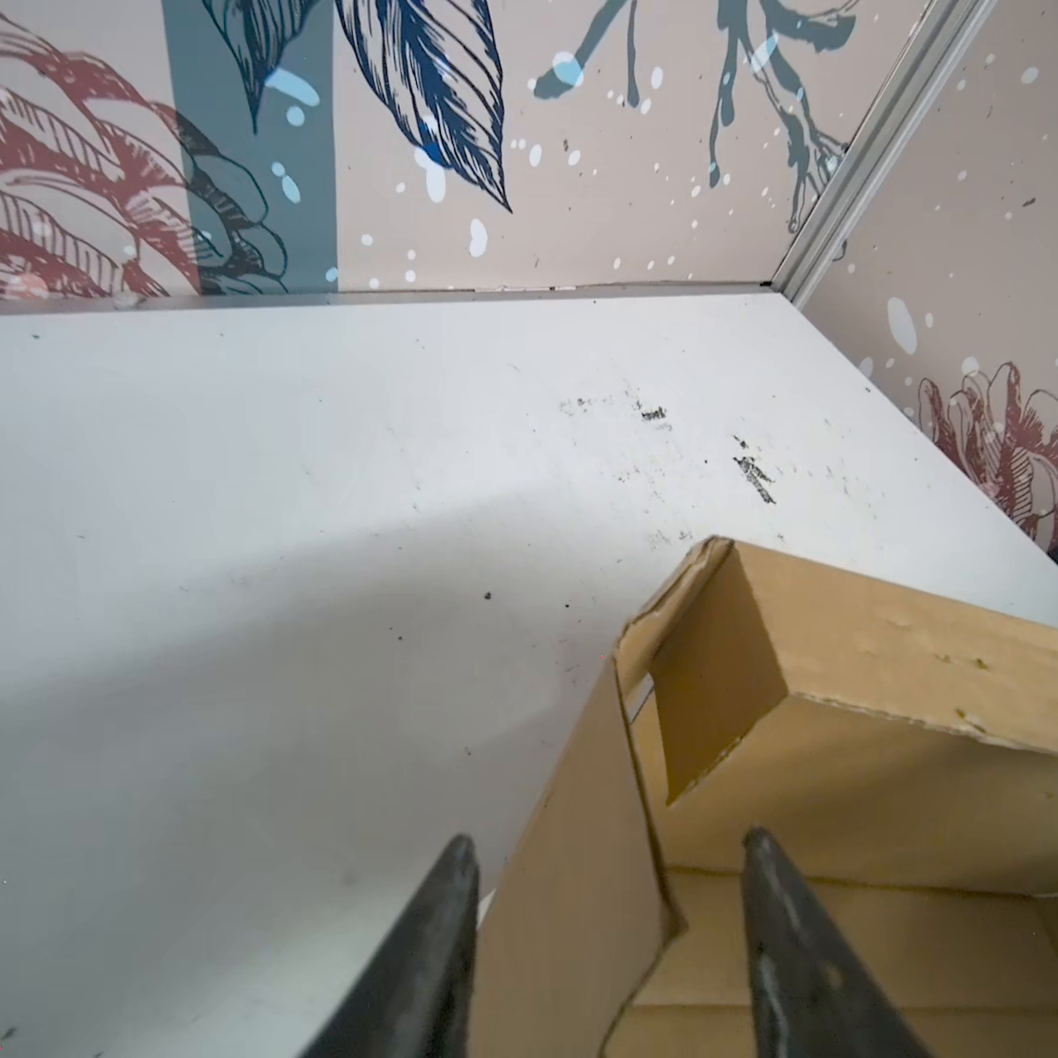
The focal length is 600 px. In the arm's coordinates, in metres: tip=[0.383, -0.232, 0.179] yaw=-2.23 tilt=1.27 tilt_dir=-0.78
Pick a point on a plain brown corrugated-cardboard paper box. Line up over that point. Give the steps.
Plain brown corrugated-cardboard paper box: pixel (861, 699)
Spot straight below the gripper: (431, 1021)
Error right in the image ~ 0.062 m
Error up in the image ~ 0.036 m
Image right, in the arm's axes = (cos(yaw), sin(yaw)) = (cos(-2.23), sin(-2.23)) = (-0.612, -0.790)
Image up, in the arm's axes = (-sin(yaw), cos(yaw)) = (0.790, -0.612)
Move = error right * image right + error up * image up = 0.062 * (-0.612, -0.790) + 0.036 * (0.790, -0.612) = (-0.010, -0.071) m
Target = tip + move = (0.383, -0.232) + (-0.010, -0.071) = (0.373, -0.303) m
Length of the move = sqrt((-0.010)**2 + (-0.071)**2) = 0.072 m
Lined up before the move (within 0.02 m)? 0.072 >= 0.02, so no
